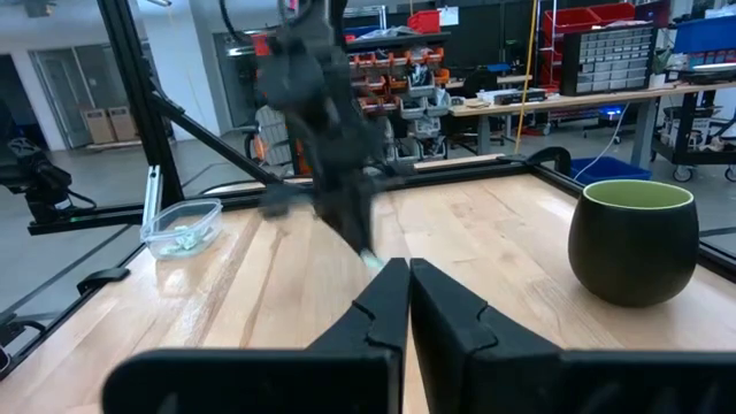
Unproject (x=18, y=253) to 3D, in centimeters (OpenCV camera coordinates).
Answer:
(-261.3, 34.2, 278.1)

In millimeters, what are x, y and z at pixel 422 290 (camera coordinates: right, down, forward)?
(13, 18, 83)

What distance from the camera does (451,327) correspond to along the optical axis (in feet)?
0.21

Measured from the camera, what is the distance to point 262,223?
65.3 centimetres

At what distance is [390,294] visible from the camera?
0.08 meters

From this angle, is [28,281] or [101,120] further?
[101,120]

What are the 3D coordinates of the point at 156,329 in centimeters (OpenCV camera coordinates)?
(-22.2, 12.9, 39.3)

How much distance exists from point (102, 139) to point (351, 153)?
569.9cm

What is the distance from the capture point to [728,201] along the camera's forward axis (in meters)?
2.38

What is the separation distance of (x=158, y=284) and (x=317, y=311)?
0.24 metres

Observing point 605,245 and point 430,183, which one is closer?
point 605,245

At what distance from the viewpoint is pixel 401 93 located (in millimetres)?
2184

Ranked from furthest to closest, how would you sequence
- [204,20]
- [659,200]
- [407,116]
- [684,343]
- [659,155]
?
[204,20] → [659,155] → [407,116] → [659,200] → [684,343]

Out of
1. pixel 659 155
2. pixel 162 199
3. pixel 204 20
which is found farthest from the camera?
pixel 204 20

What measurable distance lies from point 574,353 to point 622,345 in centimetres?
35.9

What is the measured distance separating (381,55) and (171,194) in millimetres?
1723

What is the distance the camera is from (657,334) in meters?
0.32

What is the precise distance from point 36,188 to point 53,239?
3.01 meters

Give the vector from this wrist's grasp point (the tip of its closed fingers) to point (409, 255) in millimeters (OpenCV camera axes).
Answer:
(48, 45, 388)

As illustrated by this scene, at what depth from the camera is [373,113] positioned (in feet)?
7.34

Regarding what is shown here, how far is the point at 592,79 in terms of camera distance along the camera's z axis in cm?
219.5

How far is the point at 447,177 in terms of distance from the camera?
754 millimetres

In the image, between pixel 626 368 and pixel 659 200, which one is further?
pixel 659 200

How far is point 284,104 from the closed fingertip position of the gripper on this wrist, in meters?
0.28

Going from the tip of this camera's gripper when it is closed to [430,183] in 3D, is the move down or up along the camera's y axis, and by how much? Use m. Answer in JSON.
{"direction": "up", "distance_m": 0.068}

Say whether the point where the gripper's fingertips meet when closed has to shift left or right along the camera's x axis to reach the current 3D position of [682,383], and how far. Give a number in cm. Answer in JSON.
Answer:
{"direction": "right", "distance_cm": 1.9}

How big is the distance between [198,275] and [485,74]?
3155mm
